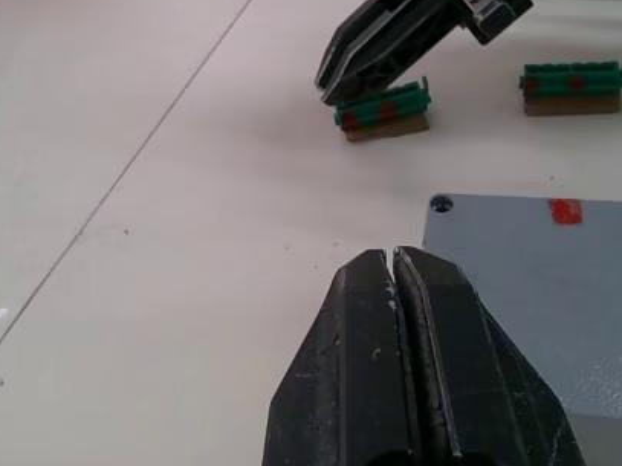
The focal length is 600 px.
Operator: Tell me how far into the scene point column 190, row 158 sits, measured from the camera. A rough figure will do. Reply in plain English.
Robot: Along the camera's viewing axis, point column 190, row 158 is 12 in out.
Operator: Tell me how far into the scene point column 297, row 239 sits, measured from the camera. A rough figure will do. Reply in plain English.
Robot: Along the camera's viewing axis, point column 297, row 239 is 10 in out.
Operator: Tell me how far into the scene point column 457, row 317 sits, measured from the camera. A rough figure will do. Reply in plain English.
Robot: Along the camera's viewing axis, point column 457, row 317 is 3 in out.
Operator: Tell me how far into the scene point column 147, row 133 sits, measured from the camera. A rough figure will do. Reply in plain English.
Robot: Along the camera's viewing axis, point column 147, row 133 is 13 in out.
